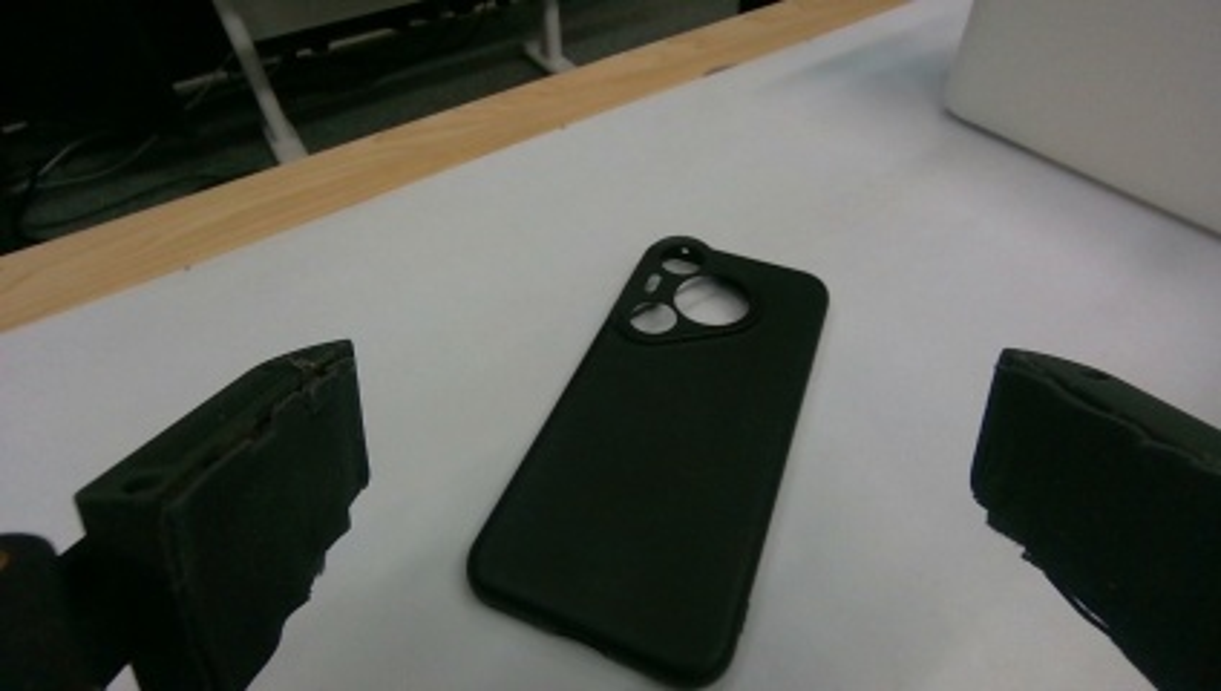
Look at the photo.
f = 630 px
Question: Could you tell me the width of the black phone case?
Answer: 7.5 cm.

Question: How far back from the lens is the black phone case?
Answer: 17.7 cm.

